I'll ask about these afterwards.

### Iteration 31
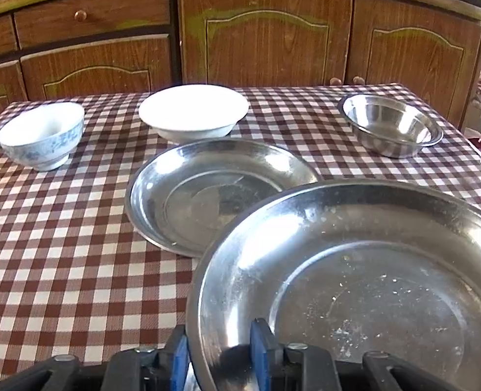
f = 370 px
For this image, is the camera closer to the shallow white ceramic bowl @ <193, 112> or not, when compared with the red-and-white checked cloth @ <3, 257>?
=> No.
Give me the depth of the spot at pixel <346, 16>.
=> 744 millimetres.
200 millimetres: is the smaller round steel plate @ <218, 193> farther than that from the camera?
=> Yes.

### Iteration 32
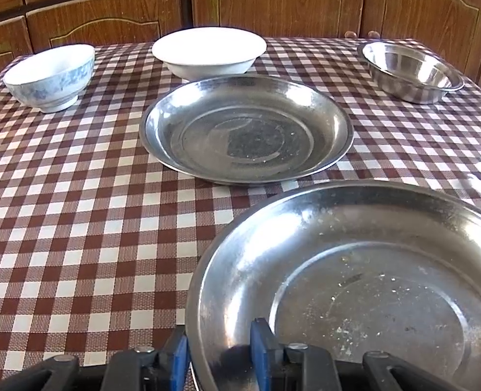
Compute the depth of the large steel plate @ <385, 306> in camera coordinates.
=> 183 millimetres.
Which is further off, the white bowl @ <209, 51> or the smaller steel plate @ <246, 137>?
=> The white bowl.
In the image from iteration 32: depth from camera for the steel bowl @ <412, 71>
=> 537 millimetres.
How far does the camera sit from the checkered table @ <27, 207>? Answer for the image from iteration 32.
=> 312 millimetres.
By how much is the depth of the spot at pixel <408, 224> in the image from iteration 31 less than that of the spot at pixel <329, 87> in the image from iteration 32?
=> 281 millimetres.
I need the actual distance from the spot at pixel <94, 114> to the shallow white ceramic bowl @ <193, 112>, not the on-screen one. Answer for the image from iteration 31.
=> 203 millimetres.
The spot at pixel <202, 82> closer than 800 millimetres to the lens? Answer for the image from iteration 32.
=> Yes.
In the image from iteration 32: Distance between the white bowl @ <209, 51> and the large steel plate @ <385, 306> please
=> 451 millimetres.
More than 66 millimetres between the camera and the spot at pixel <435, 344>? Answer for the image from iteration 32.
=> Yes.
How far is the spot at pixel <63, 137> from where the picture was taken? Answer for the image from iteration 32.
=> 400 millimetres.
